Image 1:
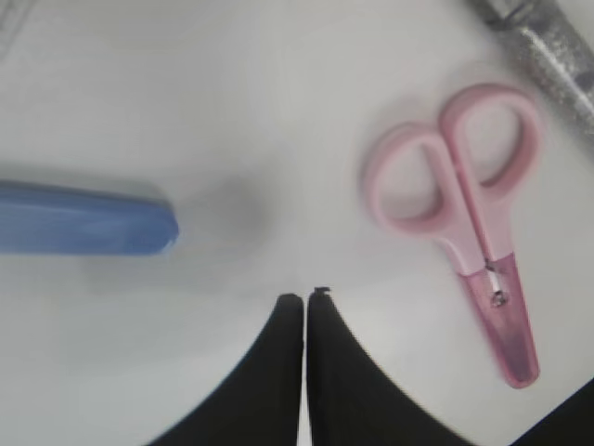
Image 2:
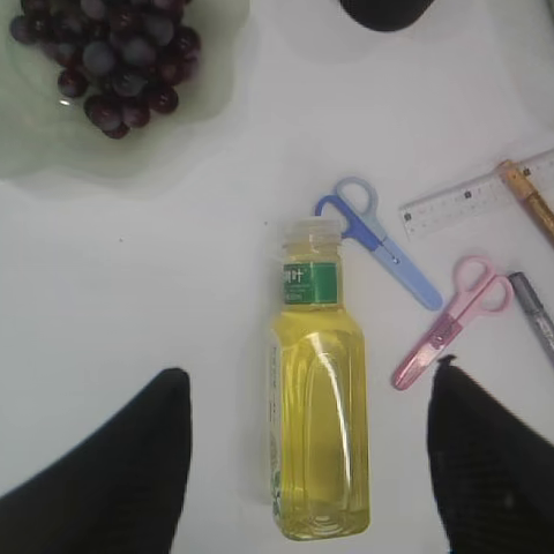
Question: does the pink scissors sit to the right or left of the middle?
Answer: right

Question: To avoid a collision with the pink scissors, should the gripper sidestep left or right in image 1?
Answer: left

